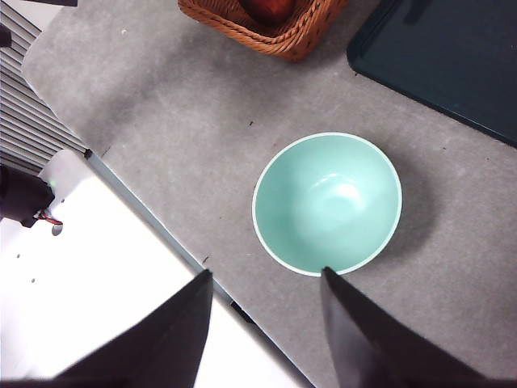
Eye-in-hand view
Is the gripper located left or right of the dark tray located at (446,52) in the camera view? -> Left
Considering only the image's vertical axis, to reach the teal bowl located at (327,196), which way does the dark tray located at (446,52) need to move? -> Down
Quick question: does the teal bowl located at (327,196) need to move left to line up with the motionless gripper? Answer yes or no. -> Yes
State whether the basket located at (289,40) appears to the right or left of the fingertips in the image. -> Right
